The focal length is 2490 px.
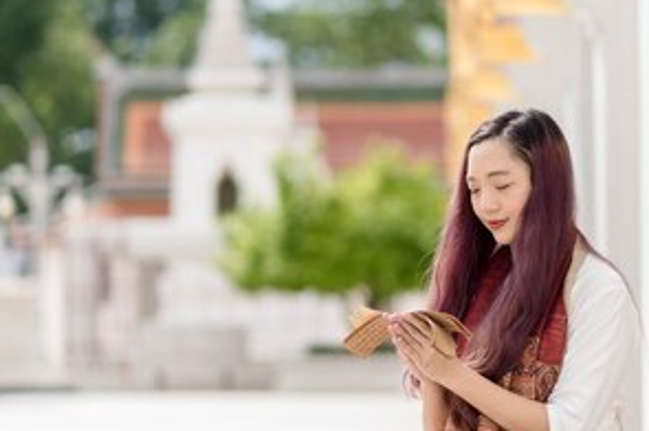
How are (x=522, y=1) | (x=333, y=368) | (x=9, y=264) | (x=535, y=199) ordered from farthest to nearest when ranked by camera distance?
(x=9, y=264), (x=333, y=368), (x=522, y=1), (x=535, y=199)

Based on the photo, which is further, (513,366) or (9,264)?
(9,264)

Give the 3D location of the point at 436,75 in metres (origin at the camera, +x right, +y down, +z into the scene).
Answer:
(2.83, -3.52, 62.91)

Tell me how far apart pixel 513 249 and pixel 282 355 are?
42553mm

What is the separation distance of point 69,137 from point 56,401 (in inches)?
1595

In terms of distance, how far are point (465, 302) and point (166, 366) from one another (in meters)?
33.7

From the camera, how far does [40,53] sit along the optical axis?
69763 mm

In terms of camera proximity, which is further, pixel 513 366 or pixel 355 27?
pixel 355 27

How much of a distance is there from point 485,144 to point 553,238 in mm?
345

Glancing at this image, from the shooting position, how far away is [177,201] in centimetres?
5385

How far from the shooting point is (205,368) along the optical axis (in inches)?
1626

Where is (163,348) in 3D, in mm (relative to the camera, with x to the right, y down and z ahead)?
(-2656, 2201, 41280)

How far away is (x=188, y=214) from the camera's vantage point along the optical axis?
176 ft

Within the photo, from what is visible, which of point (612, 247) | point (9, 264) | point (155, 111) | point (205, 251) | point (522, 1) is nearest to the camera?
point (612, 247)

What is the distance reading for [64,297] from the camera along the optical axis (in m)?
56.1

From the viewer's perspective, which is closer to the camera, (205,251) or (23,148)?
(205,251)

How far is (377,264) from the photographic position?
40016mm

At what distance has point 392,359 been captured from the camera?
3853cm

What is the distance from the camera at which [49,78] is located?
2756 inches

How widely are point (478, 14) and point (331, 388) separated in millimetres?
11944

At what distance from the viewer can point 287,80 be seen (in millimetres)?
60220

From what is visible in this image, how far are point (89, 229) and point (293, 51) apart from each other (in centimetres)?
2459

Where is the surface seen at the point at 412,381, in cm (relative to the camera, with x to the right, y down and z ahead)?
(27, 51, 768)
